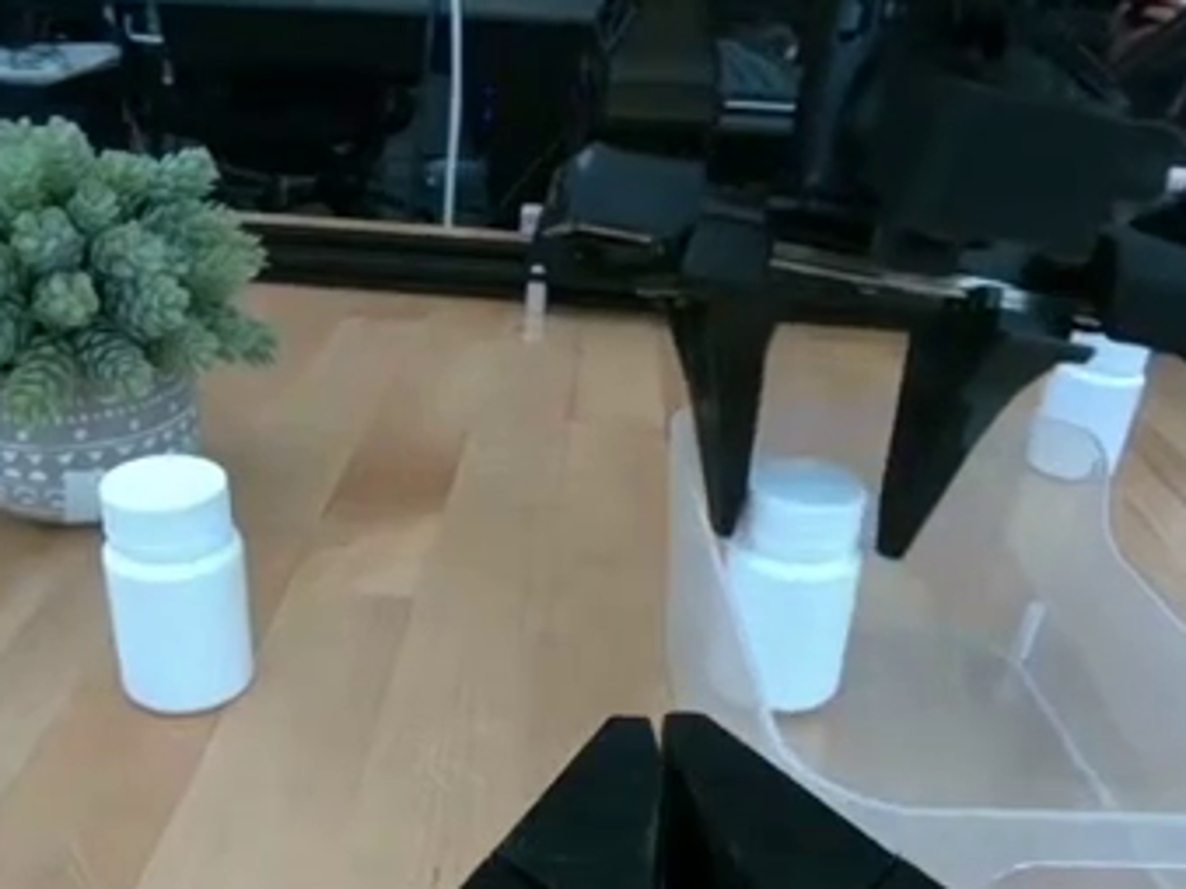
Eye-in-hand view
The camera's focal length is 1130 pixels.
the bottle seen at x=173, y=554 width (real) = 4 centimeters
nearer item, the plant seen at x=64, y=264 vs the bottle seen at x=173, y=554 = The bottle
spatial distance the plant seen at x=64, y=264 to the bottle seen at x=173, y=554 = 13 centimeters
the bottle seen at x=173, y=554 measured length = 8 centimeters
